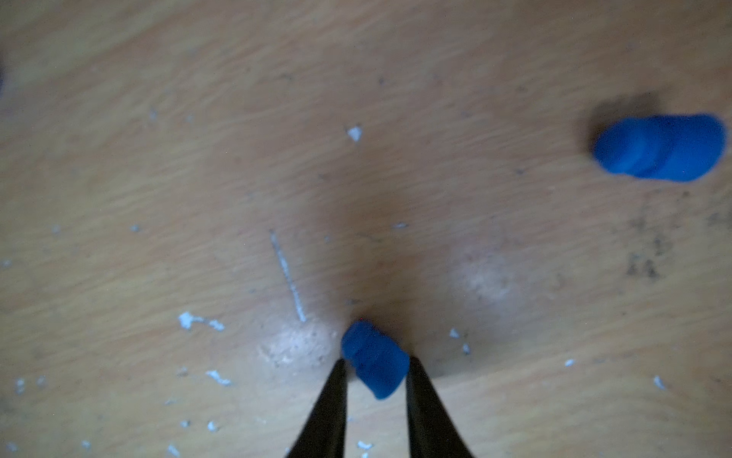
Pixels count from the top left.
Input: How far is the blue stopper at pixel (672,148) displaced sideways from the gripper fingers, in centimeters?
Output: right 7.2 cm
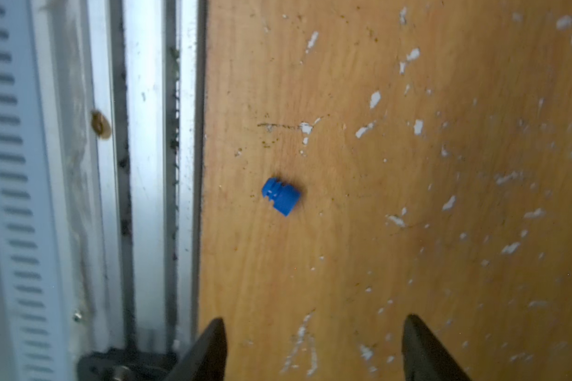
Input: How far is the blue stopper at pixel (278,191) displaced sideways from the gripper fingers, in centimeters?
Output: left 1.9 cm
